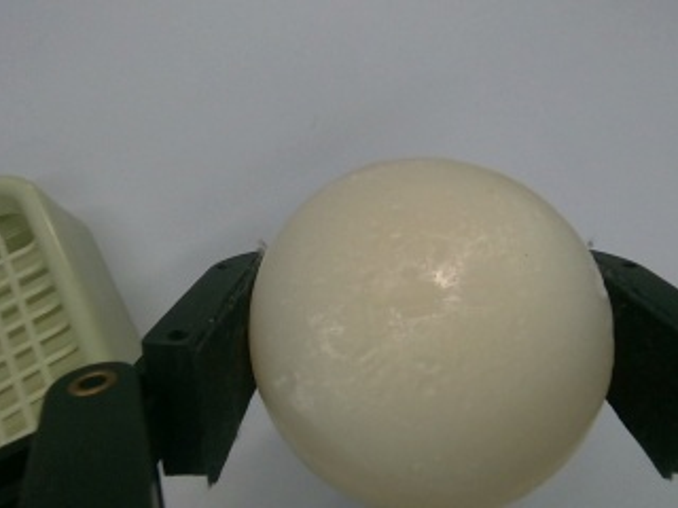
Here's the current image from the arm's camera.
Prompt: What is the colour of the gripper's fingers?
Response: Black or very dark green

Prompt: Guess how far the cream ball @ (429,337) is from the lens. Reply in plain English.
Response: Depth: 6.8 centimetres.

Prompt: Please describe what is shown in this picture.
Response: A dark gripper holds a smooth, round object between its fingers above a plain pale surface, with part of a slotted plastic container visible at the left.

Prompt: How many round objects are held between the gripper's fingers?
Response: There is one round object held between the fingers.

